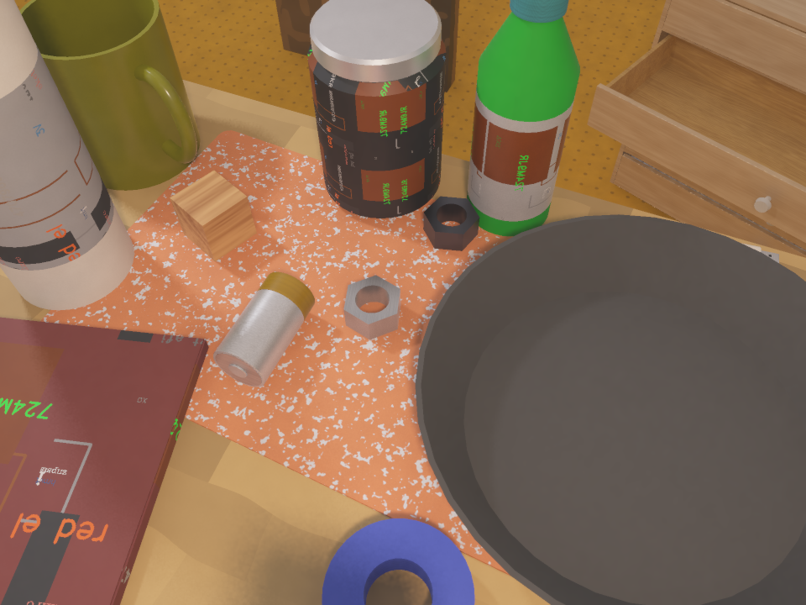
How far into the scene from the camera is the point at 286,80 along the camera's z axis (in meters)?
2.103

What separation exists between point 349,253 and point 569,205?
158 mm

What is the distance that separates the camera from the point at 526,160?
16.54 inches

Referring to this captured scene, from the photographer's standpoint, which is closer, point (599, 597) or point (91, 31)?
point (599, 597)

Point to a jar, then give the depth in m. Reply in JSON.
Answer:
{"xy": [379, 102], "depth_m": 0.400}

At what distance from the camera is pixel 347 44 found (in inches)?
15.45

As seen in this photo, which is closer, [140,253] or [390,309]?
[390,309]

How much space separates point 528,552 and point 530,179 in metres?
0.217

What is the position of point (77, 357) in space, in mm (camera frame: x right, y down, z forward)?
(-190, 32, 411)

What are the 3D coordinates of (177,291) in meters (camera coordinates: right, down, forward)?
(-0.144, -0.007, 0.451)

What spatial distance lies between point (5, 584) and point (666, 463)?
33.5cm

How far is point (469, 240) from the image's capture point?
46.9cm

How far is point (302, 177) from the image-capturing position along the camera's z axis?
51.0cm

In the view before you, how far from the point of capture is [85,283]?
17.00 inches

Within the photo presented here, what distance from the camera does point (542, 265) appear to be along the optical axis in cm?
42.7

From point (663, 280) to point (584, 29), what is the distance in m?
2.038

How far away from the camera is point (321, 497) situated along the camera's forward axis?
14.62 inches

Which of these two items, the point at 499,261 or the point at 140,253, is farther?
the point at 140,253

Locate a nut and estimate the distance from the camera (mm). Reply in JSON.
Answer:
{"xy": [453, 213], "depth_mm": 477}
